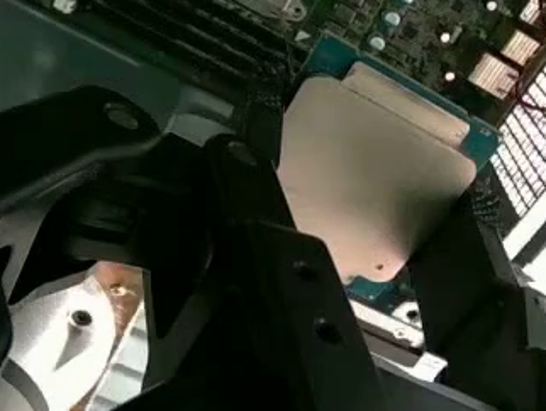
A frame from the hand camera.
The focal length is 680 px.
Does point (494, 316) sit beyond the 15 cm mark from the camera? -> No
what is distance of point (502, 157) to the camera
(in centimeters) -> The range from the camera to point (502, 157) is 31.9 cm.
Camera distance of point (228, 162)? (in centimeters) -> Seen from the camera, point (228, 162) lies at a depth of 10.5 cm.
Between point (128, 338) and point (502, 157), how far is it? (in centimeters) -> As the crow flies, point (502, 157) to point (128, 338) is 30.8 cm.
